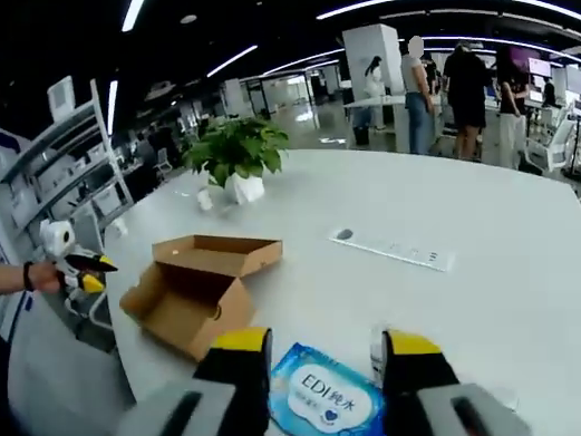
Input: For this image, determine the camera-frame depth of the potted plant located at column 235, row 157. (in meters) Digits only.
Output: 0.737
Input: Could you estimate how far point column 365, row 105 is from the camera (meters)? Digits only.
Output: 3.064
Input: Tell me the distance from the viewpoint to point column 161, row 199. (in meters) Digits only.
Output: 1.326
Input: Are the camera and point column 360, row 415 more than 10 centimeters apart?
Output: yes
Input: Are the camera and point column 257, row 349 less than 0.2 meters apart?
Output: yes
